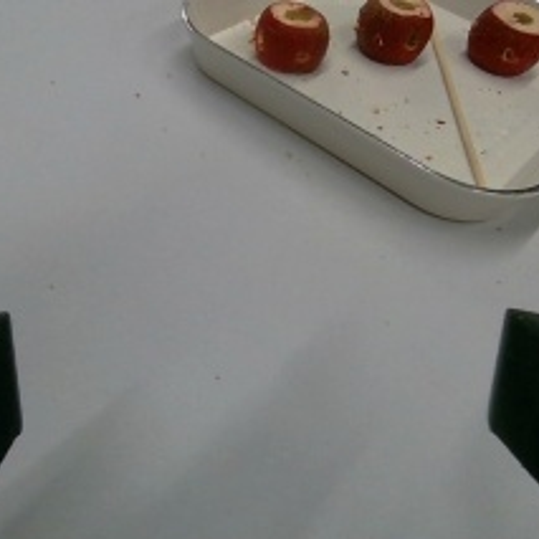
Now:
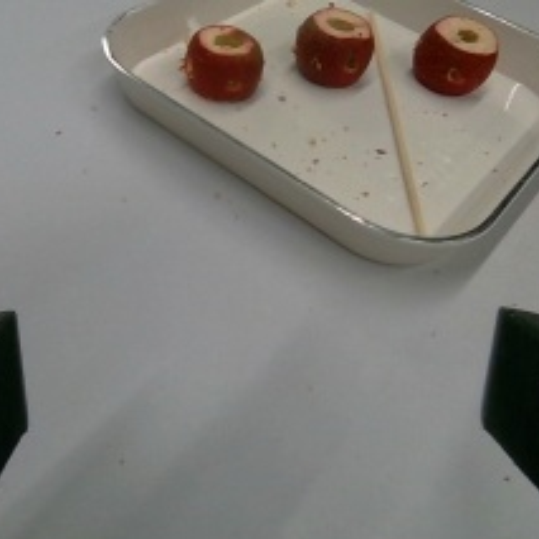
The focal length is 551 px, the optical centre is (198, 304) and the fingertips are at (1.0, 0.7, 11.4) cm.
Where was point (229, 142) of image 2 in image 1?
[302, 101]
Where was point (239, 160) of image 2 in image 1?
[311, 121]
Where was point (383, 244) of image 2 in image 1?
[453, 196]
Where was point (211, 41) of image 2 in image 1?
[282, 15]
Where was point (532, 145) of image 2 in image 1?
out of view
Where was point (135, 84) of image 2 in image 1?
[212, 50]
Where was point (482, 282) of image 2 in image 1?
out of view
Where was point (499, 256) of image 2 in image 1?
out of view
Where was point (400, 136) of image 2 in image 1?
[458, 109]
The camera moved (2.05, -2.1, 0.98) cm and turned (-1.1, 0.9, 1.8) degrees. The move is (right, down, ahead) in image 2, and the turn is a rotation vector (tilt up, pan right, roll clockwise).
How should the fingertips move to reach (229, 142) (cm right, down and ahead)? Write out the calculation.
Same point in image 1: (302, 101)
Lens distortion: small
With the camera's turn undone = (302, 101) rotated by (1.1, -0.9, -1.8) degrees = (287, 86)
Shift in x = 287 − 229 = 58 px
Pixels from centre = 287 − 198 = 89 px
Depth = (focal length × move right − pixels from centre × move ahead) / shift = (551 × 2.05 − 89 × 0.98) / 58 = (1129.55 − 87.22) / 58 = 1042.33 / 58 = 18.0 cm
Right of the camera = (x − centre x) × depth / focal length = (229 − 198) × 18.0 / 551 = 1.0 cm
Down from the camera = (y − centre y) × depth / focal length = (142 − 304) × 18.0 / 551 = -5.3 cm
Offset = (right, down, depth) − fingertips = (1.0, -5.3, 18.0) − (1.0, 0.7, 11.4) = (0.0, -6.0, 6.6) cm
Between the fingers? no
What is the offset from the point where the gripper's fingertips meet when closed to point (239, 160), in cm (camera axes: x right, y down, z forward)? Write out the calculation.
Same point in image 1: (311, 121)
Lens distortion: small
With the camera's turn undone = (311, 121) rotated by (1.1, -0.9, -1.8) degrees = (297, 106)
Shift in x = 297 − 239 = 58 px
Pixels from centre = 297 − 198 = 99 px
Depth = (focal length × move right − pixels from centre × move ahead) / shift = (551 × 2.05 − 99 × 0.98) / 58 = (1129.55 − 97.02) / 58 = 1032.53 / 58 = 17.8 cm
Right of the camera = (x − centre x) × depth / focal length = (239 − 198) × 17.8 / 551 = 1.3 cm
Down from the camera = (y − centre y) × depth / focal length = (160 − 304) × 17.8 / 551 = -4.7 cm
Offset = (right, down, depth) − fingertips = (1.3, -4.7, 17.8) − (1.0, 0.7, 11.4) = (0.3, -5.4, 6.4) cm
Between the fingers? no
